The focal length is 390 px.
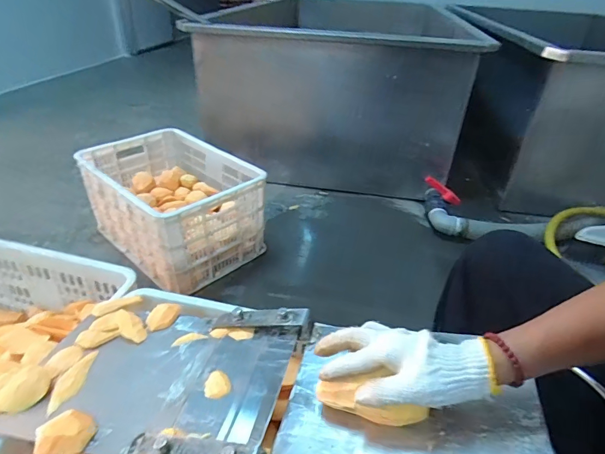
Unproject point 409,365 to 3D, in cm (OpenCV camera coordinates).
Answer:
(10.1, 13.1, 36.7)

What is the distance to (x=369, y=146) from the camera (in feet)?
4.896

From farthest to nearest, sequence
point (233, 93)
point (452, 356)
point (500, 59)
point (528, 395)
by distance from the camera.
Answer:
point (233, 93) → point (500, 59) → point (528, 395) → point (452, 356)

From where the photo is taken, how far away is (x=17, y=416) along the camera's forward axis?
48.6 cm

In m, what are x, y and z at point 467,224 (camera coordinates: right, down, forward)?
(0.564, -0.008, 1.334)

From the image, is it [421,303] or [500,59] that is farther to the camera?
[421,303]

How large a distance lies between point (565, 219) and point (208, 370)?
1385mm

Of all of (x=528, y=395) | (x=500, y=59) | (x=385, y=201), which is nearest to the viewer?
(x=528, y=395)

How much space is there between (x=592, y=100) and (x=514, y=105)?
222 millimetres

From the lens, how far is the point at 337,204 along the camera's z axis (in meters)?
1.520

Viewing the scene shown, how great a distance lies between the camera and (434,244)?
57.27 inches

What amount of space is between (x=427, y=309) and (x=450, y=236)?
40.9cm

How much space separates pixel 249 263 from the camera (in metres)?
1.230

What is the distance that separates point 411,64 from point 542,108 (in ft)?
1.501

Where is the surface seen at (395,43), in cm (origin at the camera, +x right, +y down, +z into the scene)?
(29.8, -58.8, 124.5)

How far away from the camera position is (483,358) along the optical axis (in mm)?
356

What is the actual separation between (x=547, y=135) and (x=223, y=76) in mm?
1161

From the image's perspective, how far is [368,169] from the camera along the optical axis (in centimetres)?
155.8

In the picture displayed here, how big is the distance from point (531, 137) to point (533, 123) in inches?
2.25

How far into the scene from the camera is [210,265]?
3.678 ft

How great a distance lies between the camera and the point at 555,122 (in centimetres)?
132.2

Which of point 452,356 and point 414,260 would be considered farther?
point 414,260
